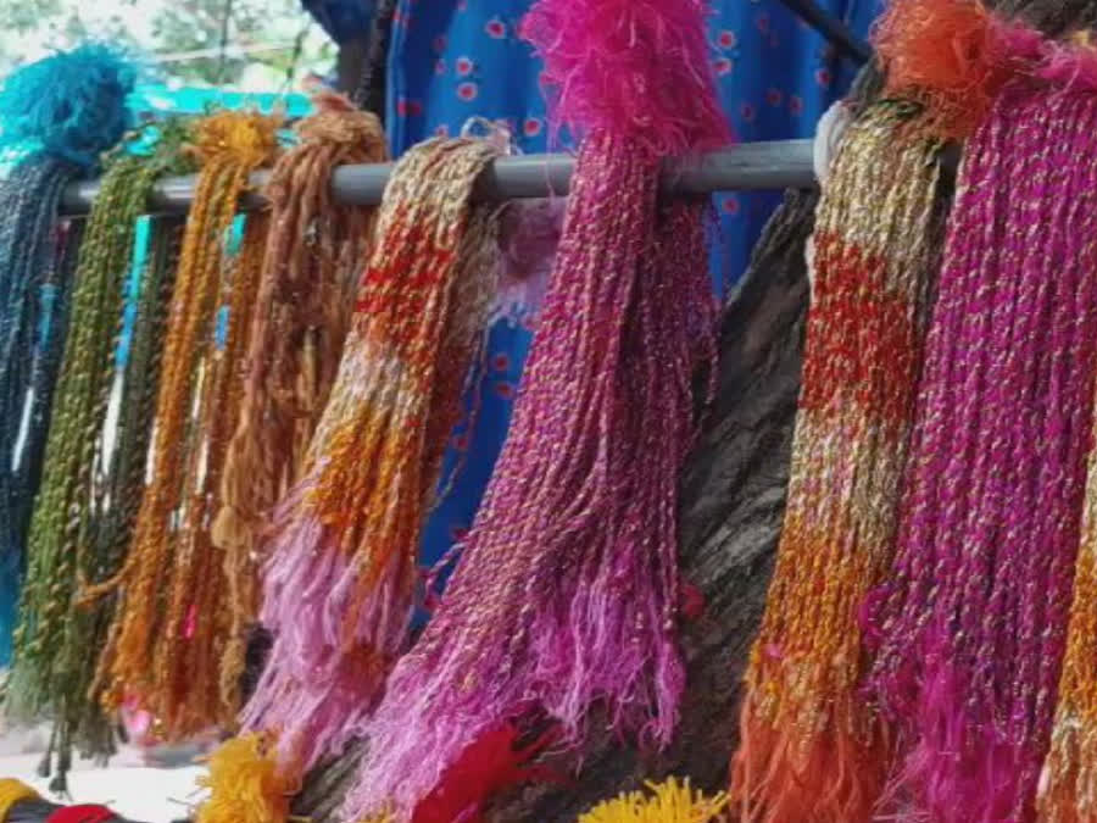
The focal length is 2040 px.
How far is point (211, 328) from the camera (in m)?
1.547
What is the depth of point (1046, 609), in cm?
115.5
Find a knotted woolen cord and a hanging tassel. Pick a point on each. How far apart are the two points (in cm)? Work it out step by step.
Knotted woolen cord: at (1003, 437), depth ≈ 116.9 cm
Hanging tassel: at (188, 450), depth ≈ 154.5 cm
Gap across the image ≈ 56.8 cm
Depth gap = 154.5 - 116.9 = 37.6 cm
Straight-line distance = √(gap across the image² + depth gap²) = √(56.8² + 37.6²) = 68.1 cm
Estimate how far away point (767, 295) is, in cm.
139.6
